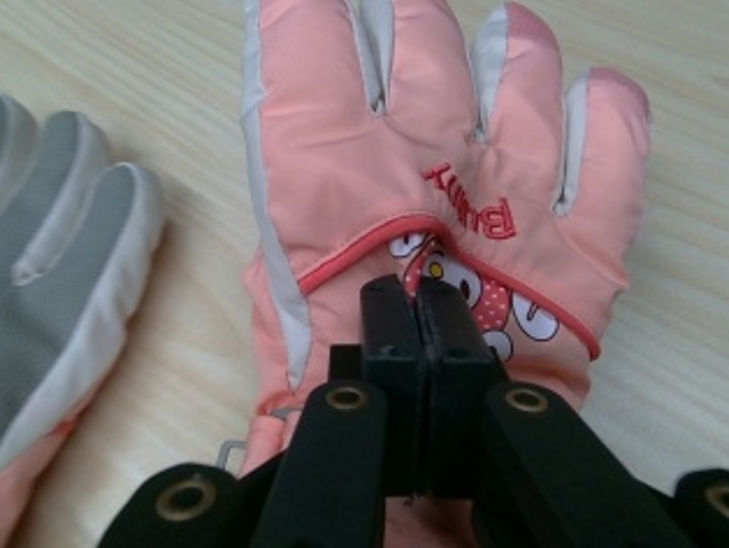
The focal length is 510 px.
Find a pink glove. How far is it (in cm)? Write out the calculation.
Pixel: (451, 175)
Edges: (261, 235), (635, 233)
Apparent span = sqrt((635 - 261)^2 + (235 - 233)^2) = 374 px
Actual span: about 8.5 cm
Distance from the camera = focal length * actual span / apparent span = 510 * 8.5 / 374 = 11.6 cm
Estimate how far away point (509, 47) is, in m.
0.124
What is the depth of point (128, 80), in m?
0.218
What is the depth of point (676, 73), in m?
0.190
